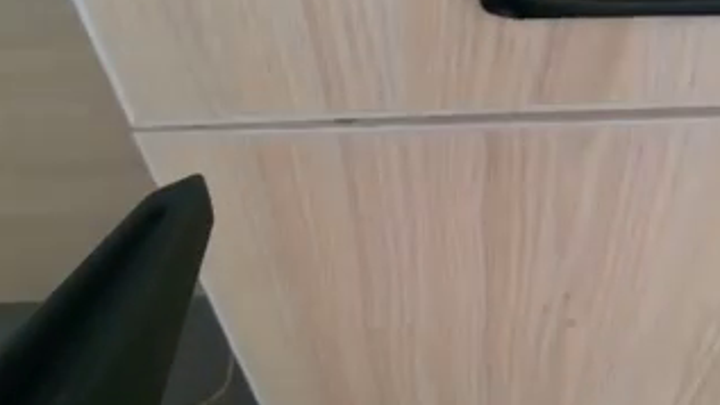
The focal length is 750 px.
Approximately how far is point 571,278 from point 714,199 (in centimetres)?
10.5

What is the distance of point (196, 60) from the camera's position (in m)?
0.337

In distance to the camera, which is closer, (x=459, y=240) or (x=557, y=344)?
(x=459, y=240)

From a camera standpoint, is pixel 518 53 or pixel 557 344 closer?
pixel 518 53

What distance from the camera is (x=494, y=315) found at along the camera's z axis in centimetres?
50.6

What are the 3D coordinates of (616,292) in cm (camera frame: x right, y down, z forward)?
(17.1, 6.0, 48.2)

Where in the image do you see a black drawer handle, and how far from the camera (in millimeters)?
(652, 5), 289 millimeters

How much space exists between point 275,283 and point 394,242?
8.6 centimetres

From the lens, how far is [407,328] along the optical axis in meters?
0.519

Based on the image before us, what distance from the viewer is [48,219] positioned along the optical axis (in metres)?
1.141

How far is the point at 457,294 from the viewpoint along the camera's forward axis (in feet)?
1.598

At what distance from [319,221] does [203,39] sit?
0.136m

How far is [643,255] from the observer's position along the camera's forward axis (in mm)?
450

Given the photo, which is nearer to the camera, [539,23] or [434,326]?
[539,23]

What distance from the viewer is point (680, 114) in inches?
13.99

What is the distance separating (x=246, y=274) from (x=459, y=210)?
14.3cm

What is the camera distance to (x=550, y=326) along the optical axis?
51.4 cm

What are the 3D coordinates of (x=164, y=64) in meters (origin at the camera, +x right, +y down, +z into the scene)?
(-0.083, -0.059, 0.340)
